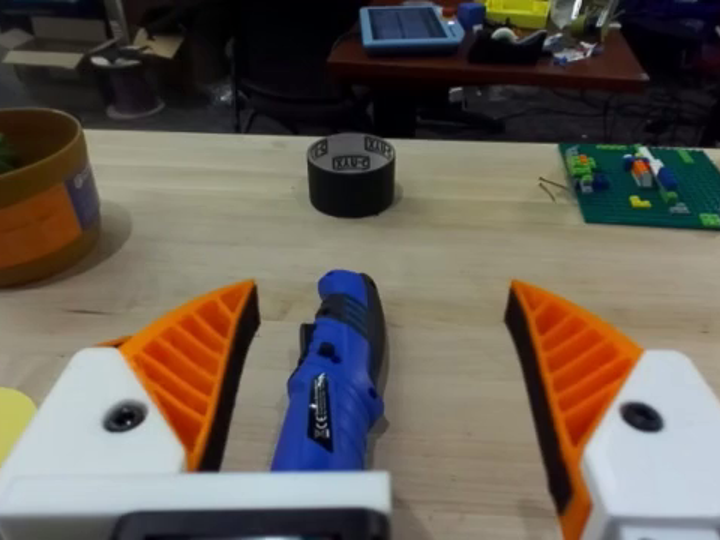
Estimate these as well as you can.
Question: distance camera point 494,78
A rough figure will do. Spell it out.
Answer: one hundred eighteen centimetres

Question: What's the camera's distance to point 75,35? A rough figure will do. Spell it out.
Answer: three hundred fourteen centimetres

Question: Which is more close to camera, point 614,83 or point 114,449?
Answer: point 114,449

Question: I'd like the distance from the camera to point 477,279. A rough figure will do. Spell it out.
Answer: forty-five centimetres

